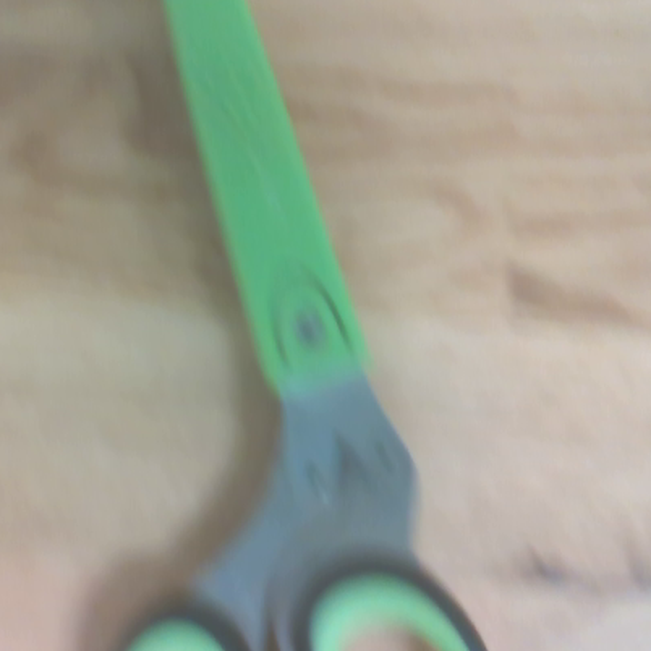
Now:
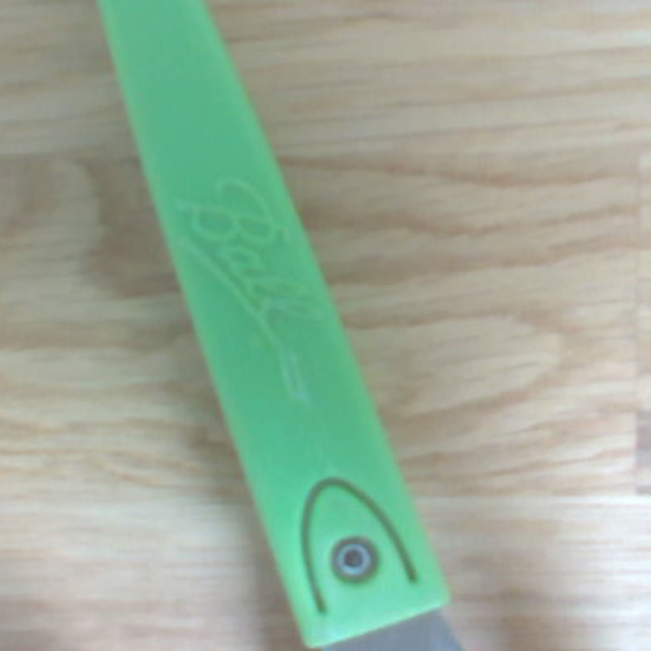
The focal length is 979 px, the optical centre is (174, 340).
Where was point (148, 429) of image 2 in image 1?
[165, 259]
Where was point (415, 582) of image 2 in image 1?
[348, 347]
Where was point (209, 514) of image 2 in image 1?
[205, 321]
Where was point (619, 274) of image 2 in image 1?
[499, 168]
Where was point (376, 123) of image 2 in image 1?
[338, 53]
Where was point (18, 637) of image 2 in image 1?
[63, 401]
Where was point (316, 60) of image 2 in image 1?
[299, 7]
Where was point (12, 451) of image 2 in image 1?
[67, 267]
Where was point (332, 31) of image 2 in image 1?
out of view
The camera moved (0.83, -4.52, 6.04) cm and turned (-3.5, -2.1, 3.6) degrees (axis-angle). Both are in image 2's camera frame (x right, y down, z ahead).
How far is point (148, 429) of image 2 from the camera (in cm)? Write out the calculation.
In image 1: (165, 259)
Lens distortion: small
With the camera's turn undone = (165, 259) rotated by (3.5, 2.1, -3.6) degrees = (194, 198)
Disparity in y = 198 - 429 = -231 px
Pixels from centre = 198 - 340 = -142 px
Depth = (focal length * move down - pixels from centre * move ahead) / disparity = (979 * (-4.52) - (-142) * 6.04) / (-231) = (-4425.08 - (-857.68)) / (-231) = -3567.4 / (-231) = 15.4 cm
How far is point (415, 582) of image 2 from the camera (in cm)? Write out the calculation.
In image 1: (348, 347)
Lens distortion: small
With the camera's turn undone = (348, 347) rotated by (3.5, 2.1, -3.6) degrees = (384, 275)
Disparity in y = 275 - 582 = -307 px
Pixels from centre = 275 - 340 = -65 px
Depth = (focal length * move down - pixels from centre * move ahead) / disparity = (979 * (-4.52) - (-65) * 6.04) / (-307) = (-4425.08 - (-392.6)) / (-307) = -4032.48 / (-307) = 13.1 cm
